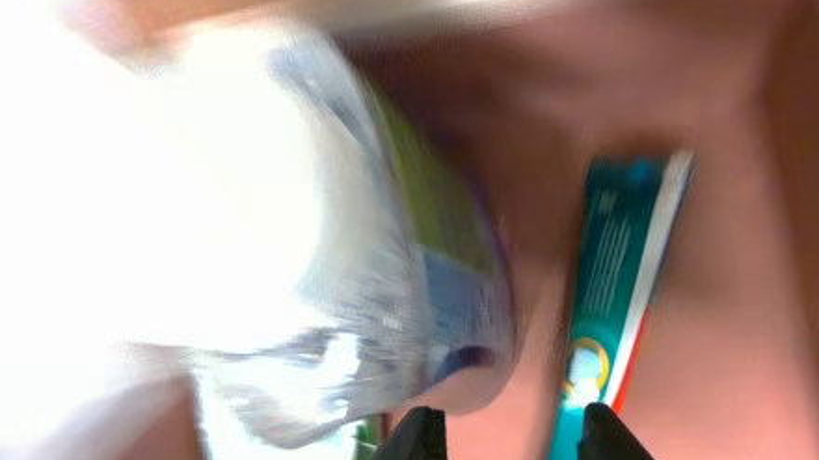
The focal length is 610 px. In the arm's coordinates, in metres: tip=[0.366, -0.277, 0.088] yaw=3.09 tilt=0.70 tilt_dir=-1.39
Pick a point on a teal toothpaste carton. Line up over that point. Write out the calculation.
Teal toothpaste carton: at (618, 306)
Where the gripper would land: (551, 401)
Offset right in the image ≈ 0.021 m
Offset up in the image ≈ 0.028 m
Image right, in the arm's axes = (cos(yaw), sin(yaw)) = (cos(3.09), sin(3.09)) = (-0.999, 0.052)
Image up, in the arm's axes = (-sin(yaw), cos(yaw)) = (-0.052, -0.999)
Move = offset right · image right + offset up · image up = 0.021 · (-0.999, 0.052) + 0.028 · (-0.052, -0.999) = (-0.022, -0.027) m
Target = tip + move = (0.366, -0.277) + (-0.022, -0.027) = (0.344, -0.304) m
Length of the move = √((-0.022)² + (-0.027)²) = 0.035 m
Lined up before the move (within 0.02 m)? 0.035 ≥ 0.02, so no
